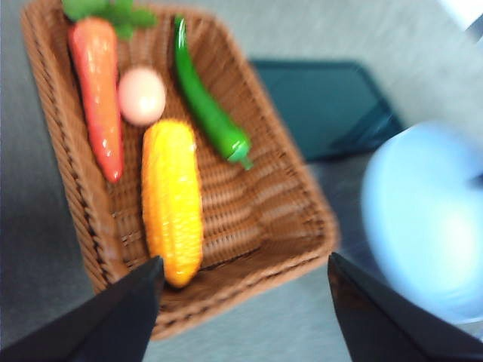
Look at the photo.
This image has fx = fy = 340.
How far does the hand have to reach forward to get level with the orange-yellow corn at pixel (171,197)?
around 13.4 centimetres
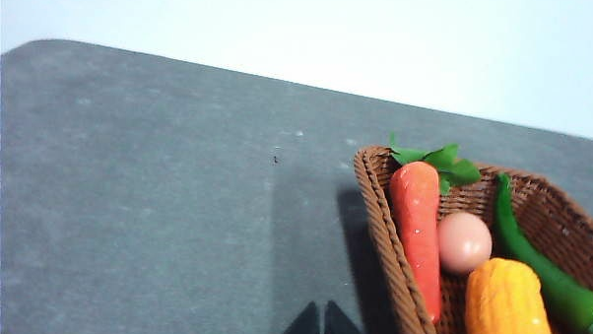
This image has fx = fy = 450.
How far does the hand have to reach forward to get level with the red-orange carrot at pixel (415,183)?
around 22.6 centimetres
